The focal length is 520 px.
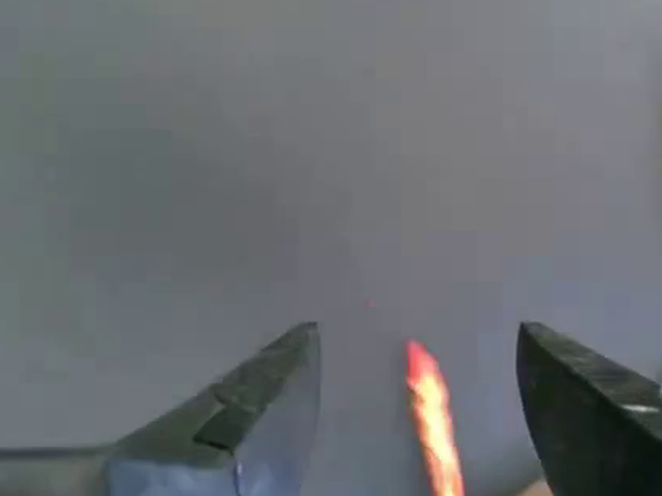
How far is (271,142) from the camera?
17.4 cm

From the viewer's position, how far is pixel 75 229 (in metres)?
0.165

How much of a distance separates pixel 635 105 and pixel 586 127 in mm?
26

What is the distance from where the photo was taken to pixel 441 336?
8.08 inches

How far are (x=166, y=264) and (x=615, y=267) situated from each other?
0.187m

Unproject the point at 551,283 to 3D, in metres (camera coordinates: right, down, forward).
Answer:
(0.094, 0.015, 0.214)

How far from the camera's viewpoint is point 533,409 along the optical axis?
89mm

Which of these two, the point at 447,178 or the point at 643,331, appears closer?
the point at 447,178

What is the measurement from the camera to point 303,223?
182mm

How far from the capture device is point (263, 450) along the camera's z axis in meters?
0.070

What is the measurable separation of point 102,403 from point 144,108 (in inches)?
3.82

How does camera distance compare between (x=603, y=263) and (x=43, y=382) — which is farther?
(x=603, y=263)

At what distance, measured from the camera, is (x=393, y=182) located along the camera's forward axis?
0.187m

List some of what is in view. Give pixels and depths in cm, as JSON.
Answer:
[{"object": "orange crayon", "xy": [433, 437], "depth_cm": 21.5}]

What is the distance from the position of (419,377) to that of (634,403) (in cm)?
14.7

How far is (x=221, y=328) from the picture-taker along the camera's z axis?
0.599ft

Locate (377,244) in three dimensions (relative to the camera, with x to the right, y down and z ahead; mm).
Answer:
(18, -1, 191)

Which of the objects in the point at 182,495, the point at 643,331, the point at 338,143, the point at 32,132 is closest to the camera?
the point at 182,495
